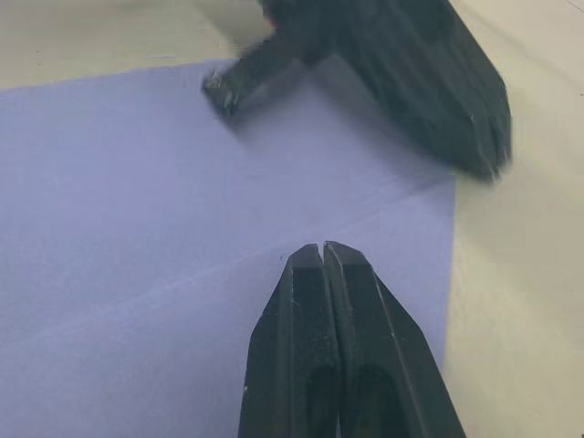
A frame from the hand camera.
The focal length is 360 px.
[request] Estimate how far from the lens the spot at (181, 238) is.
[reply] That's 10.5 cm.
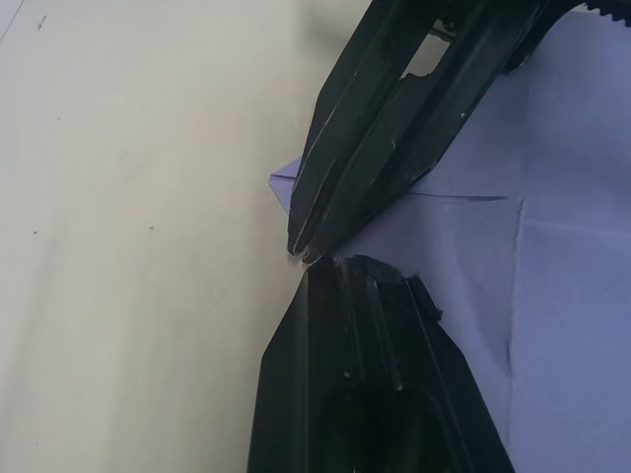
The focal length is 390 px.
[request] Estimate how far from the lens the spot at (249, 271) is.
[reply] That's 9.7 cm.
